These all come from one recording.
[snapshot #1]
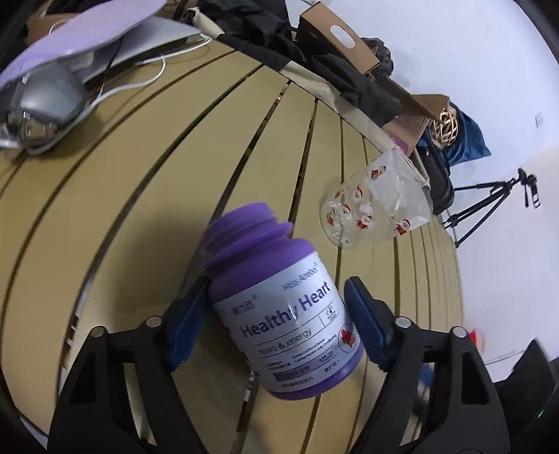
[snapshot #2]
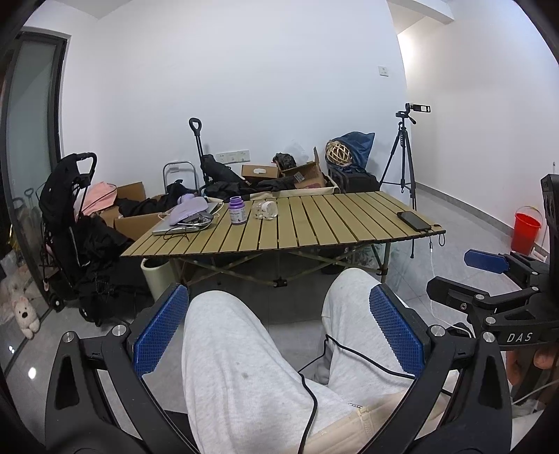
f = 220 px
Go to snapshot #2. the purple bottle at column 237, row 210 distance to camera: 30 inches
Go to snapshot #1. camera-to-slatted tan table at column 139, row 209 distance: 5 inches
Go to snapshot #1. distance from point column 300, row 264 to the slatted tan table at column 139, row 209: 4 inches
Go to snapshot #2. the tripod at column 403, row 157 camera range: 50 inches
